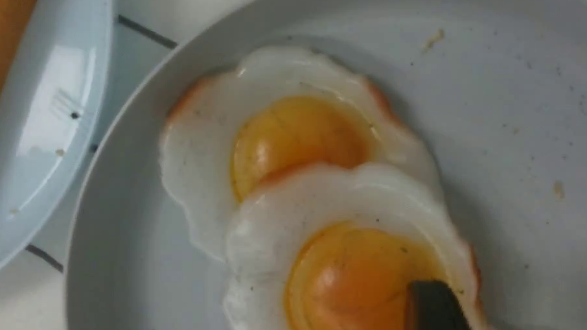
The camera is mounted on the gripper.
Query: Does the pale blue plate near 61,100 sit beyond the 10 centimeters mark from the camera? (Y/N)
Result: Y.
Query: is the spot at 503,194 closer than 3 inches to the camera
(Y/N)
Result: N.
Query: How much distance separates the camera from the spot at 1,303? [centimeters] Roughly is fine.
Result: 20 centimeters.
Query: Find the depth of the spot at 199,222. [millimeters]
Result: 175 millimeters.
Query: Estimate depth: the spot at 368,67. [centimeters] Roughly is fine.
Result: 17 centimeters.
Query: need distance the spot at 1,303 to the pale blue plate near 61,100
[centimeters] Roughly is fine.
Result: 7 centimeters.
